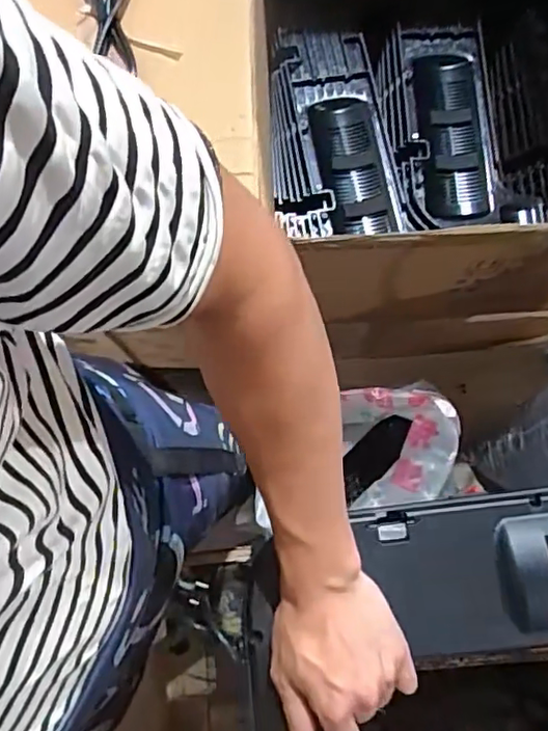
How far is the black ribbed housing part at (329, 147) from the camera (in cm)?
84.4
